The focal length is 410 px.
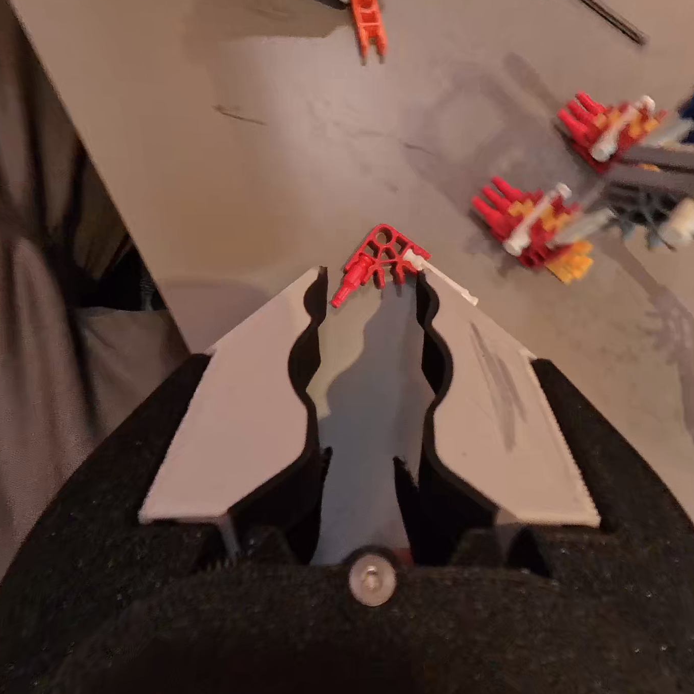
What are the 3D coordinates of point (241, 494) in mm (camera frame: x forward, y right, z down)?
(68, -16, 23)

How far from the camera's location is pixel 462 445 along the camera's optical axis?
0.242ft

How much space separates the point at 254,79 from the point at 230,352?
12.1 cm

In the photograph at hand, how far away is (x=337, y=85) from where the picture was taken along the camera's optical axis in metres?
0.157

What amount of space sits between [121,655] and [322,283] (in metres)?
0.099

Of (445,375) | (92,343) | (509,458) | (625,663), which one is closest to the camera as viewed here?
(625,663)

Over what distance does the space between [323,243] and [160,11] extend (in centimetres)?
11.0

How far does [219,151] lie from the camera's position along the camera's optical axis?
0.503 ft

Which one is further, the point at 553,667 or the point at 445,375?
the point at 445,375

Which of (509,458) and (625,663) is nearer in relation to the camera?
(625,663)

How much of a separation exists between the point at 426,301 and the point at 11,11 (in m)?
0.324

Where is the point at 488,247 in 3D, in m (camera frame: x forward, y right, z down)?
(0.158, 0.058, -0.041)

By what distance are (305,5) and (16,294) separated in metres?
0.197

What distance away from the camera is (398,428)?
152 millimetres

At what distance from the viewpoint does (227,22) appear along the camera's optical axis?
15.5 cm

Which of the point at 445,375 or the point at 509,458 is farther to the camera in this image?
the point at 445,375

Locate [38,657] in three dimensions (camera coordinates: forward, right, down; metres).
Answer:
(0.053, -0.035, 0.036)

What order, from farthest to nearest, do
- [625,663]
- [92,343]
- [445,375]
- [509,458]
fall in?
[92,343] > [445,375] > [509,458] > [625,663]

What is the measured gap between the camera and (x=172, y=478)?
0.071 m

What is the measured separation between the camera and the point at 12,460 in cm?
20.7

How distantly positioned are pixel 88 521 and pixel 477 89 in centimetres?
19.0

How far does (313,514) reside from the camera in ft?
0.486

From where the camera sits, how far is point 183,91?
0.153 metres
